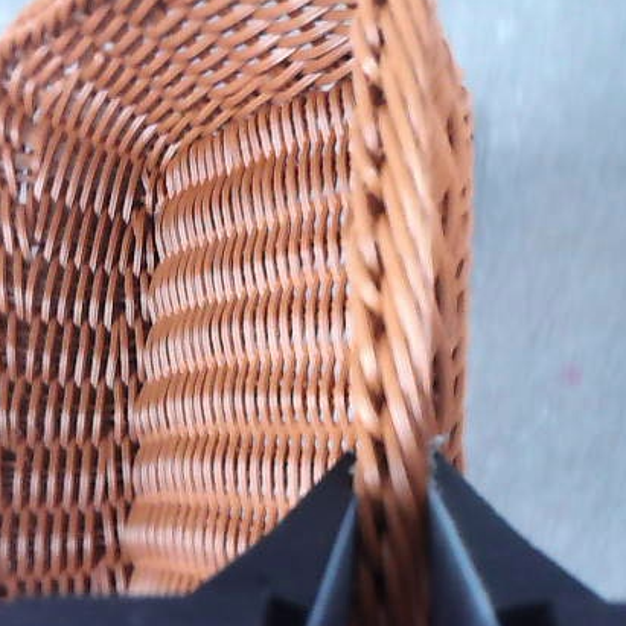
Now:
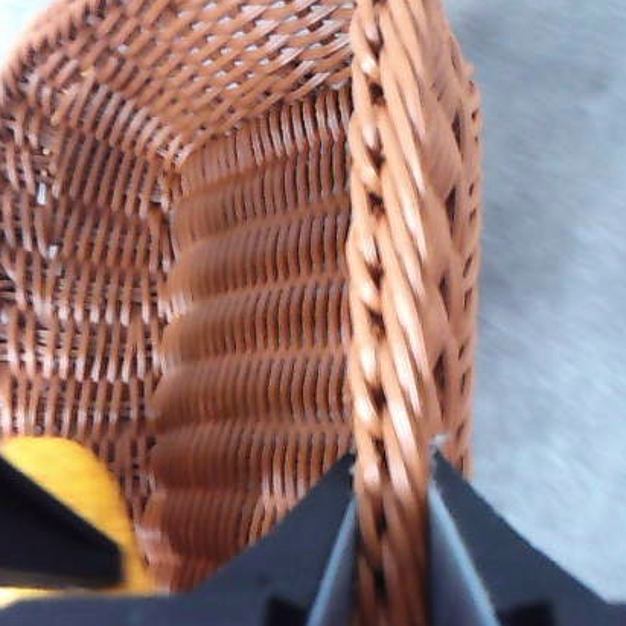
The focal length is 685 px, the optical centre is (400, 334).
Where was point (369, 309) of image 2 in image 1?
moved
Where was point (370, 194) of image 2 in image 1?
moved
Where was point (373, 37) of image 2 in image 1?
moved
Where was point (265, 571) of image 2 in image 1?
on the gripper
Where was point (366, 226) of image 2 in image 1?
moved
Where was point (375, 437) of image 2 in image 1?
moved
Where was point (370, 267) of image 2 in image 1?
moved
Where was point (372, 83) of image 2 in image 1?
moved
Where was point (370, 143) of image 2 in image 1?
moved
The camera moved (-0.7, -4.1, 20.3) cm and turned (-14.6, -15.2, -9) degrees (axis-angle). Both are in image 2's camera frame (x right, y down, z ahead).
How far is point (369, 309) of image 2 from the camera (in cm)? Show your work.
Match in image 1: it moved, so can't triangulate
Depth by eye ≈ 11.3 cm
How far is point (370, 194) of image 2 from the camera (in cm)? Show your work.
Match in image 1: it moved, so can't triangulate
Depth by eye ≈ 11.8 cm
